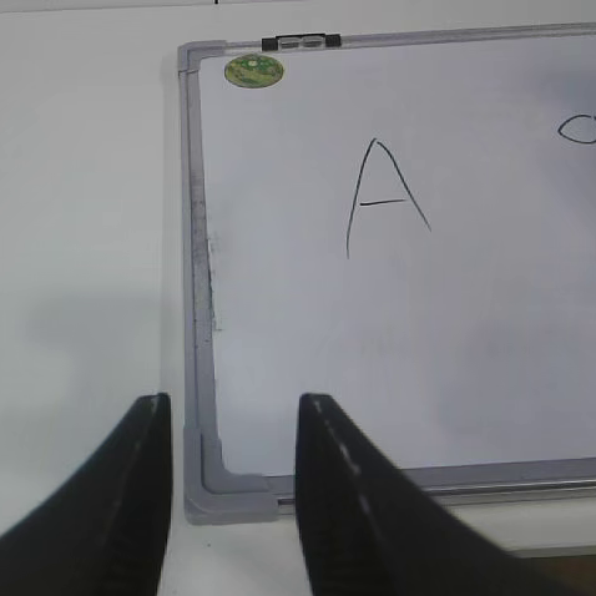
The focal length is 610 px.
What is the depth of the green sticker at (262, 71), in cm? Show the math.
Actual size ≈ 5.4 cm
Edges: (225, 71), (283, 71)
Apparent size = 283 − 225 = 58 px
Distance from the camera = focal length × actual size / apparent size = 610 × 5.4 / 58 = 56.8 cm
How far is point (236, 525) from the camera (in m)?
0.311
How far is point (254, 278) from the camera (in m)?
0.410
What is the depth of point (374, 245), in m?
0.426
